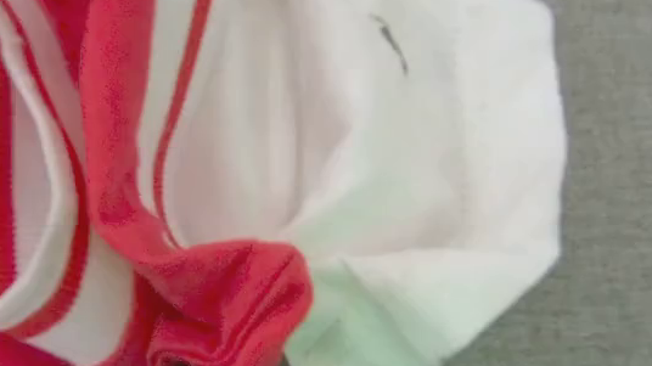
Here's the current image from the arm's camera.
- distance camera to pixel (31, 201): 9 centimeters
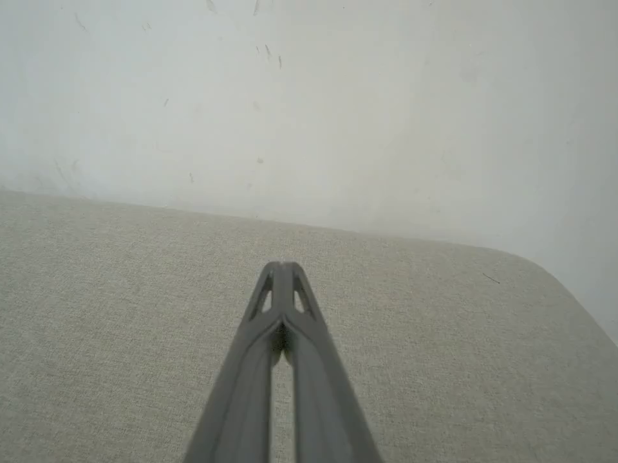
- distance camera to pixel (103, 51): 44 centimeters
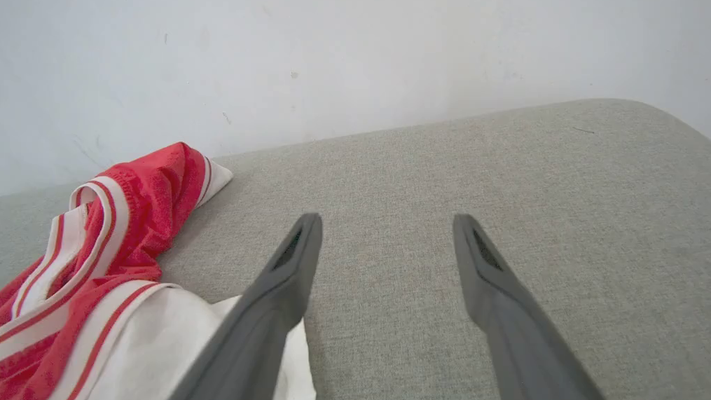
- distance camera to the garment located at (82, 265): 23 centimeters
